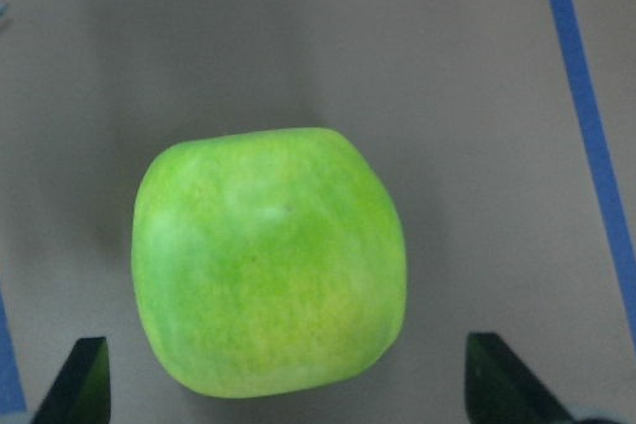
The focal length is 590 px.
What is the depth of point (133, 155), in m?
0.211
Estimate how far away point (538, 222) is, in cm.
22.8
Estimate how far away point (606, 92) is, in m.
0.233
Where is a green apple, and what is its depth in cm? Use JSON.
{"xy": [270, 261], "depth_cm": 16.2}
